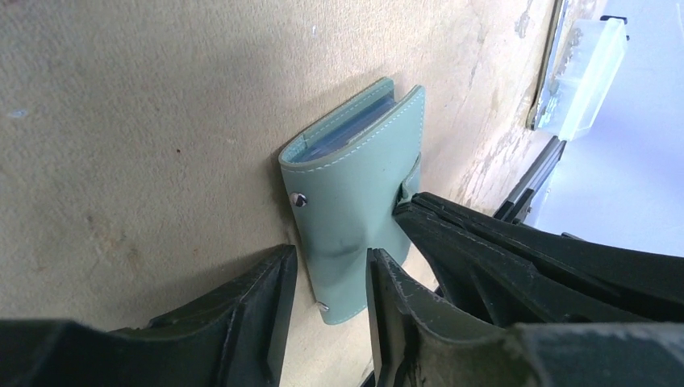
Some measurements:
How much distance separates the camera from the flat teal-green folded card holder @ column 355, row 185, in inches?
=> Estimated at 5.2in.
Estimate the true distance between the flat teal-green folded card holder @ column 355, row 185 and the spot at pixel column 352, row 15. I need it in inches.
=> Best guess: 2.5in.
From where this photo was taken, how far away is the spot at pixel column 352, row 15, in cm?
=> Around 12.9cm.
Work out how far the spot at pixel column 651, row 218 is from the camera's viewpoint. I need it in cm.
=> It's about 65.5cm away.
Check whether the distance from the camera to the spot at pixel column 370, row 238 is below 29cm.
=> yes
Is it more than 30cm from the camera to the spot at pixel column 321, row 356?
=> no
